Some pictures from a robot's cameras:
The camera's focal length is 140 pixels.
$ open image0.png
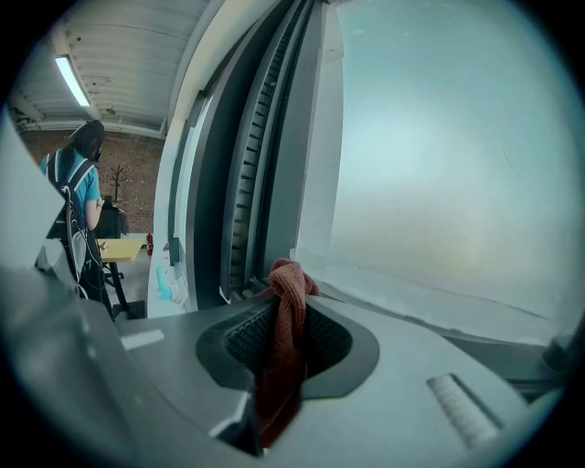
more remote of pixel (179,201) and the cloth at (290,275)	pixel (179,201)
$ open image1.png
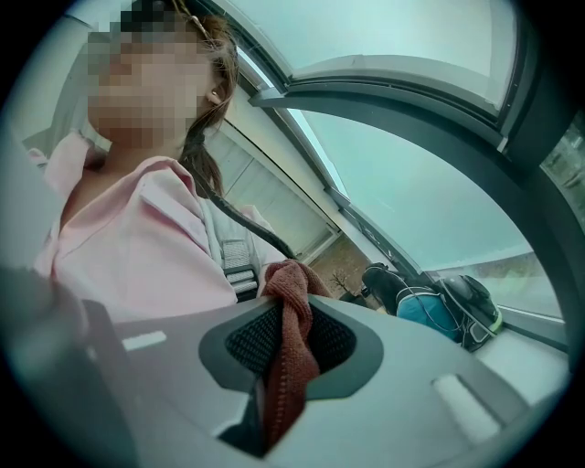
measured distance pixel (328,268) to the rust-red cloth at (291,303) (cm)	361.5
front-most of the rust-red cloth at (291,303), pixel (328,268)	rust-red cloth at (291,303)
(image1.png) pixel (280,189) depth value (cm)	179.3
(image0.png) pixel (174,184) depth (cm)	130.3
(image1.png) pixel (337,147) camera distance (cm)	94.4
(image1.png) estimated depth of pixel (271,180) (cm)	162.7
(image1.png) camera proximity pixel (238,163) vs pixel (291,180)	pixel (238,163)
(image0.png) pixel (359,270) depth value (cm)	13.1
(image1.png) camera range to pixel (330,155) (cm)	114.2
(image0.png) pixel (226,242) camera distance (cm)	13.5
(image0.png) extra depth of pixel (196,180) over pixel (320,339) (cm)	6.5
